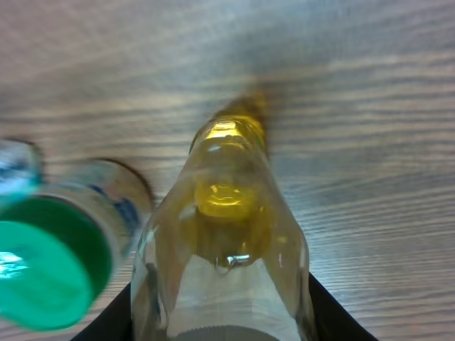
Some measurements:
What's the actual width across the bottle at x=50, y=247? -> Close to 2.3in.
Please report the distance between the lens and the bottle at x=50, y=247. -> Looks like 5.4in.
